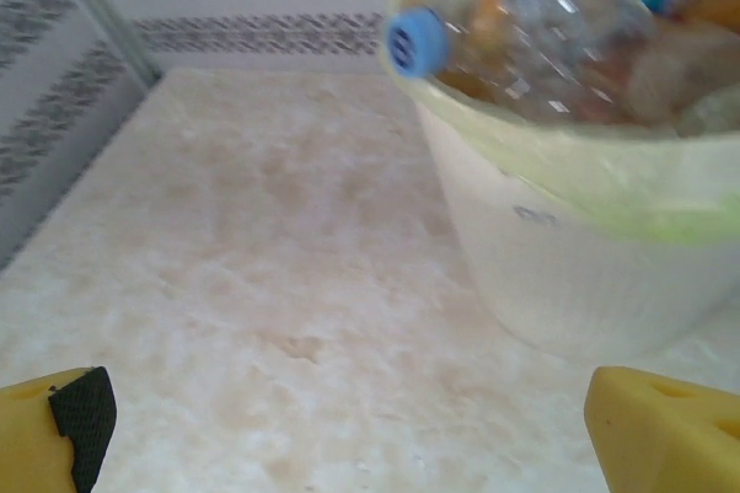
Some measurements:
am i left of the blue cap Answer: yes
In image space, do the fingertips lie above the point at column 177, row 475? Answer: yes
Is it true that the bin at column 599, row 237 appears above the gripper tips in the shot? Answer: yes
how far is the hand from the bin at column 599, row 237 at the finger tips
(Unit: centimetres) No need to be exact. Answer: 20
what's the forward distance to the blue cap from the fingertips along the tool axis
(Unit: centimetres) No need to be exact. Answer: 17
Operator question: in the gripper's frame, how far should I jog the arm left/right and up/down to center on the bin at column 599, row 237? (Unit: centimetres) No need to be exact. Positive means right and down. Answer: (13, 5)
